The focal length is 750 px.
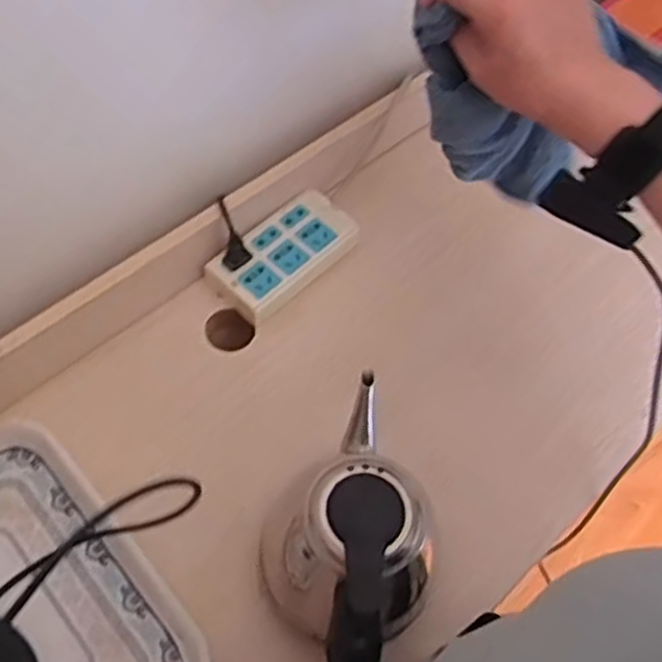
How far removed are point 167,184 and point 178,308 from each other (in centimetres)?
22.7

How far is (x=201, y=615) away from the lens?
0.628 meters

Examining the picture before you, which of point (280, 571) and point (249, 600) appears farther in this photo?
point (249, 600)

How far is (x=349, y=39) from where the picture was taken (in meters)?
0.785

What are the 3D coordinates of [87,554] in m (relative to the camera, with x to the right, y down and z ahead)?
(-0.203, 0.187, 0.617)

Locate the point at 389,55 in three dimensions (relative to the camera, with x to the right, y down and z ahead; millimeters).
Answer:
(63, -294, 797)

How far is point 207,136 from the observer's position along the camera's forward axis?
86.1 centimetres

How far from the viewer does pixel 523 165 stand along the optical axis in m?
0.626

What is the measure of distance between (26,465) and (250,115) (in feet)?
1.473

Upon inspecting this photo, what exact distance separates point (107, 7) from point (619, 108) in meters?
0.543

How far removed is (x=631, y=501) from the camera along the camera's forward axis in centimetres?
144.0

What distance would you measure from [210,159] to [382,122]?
0.705ft

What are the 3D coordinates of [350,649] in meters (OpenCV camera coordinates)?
(0.012, 0.206, 0.481)

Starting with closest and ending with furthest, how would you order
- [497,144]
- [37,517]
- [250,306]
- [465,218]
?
[497,144] → [37,517] → [250,306] → [465,218]

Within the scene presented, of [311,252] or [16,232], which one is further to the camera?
[16,232]

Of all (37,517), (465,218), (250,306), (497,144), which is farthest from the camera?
(465,218)

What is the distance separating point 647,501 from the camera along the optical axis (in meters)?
1.426

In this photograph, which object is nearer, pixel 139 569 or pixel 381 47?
pixel 139 569

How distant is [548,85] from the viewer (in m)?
0.481

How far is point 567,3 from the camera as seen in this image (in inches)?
19.05

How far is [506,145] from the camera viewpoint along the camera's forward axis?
1.876ft

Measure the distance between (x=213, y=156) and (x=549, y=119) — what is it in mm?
478

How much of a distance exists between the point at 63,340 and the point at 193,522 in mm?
208
